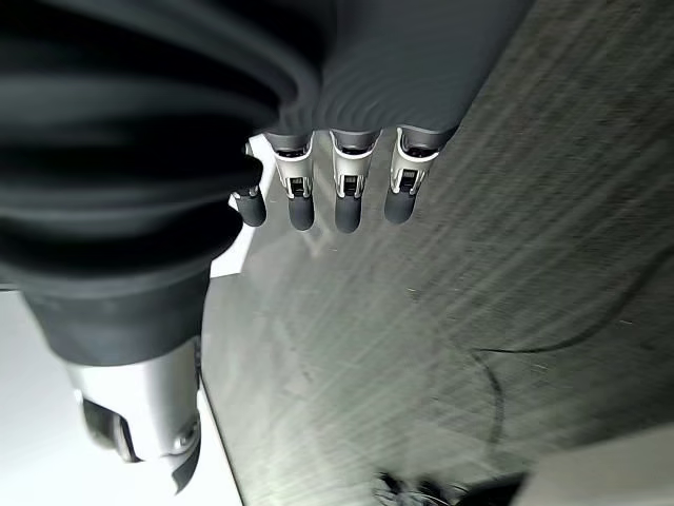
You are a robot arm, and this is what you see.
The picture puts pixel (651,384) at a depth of 56.7 cm.
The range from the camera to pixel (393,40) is 10.3 cm.
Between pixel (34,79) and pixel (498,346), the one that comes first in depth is pixel (34,79).
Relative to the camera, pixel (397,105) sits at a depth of 14.7 cm.
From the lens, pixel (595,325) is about 61.8 cm away.
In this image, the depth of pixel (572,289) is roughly 63.6 cm.
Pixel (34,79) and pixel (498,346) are 87.6 cm apart.
